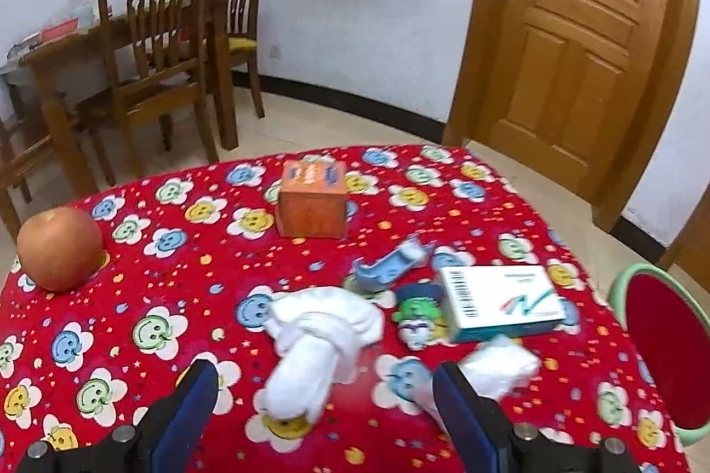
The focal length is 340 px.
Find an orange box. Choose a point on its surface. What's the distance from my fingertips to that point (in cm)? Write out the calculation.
Where the fingertips would meet: pixel (328, 363), depth ≈ 13.1 cm
Orange box: pixel (312, 200), depth ≈ 23.1 cm
Ahead = object depth − fingertip depth = 23.1 − 13.1 = 10.0 cm
Right of the fingertips ≈ -1.1 cm
Down from the fingertips ≈ -8.7 cm
Straight-line distance = √(ahead² + right² + down²) = √(10.0² + (-1.1)² + (-8.7)²) = 13.3 cm
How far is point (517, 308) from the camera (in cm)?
19.5
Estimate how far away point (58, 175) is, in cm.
134.3
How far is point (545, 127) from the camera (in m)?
1.33
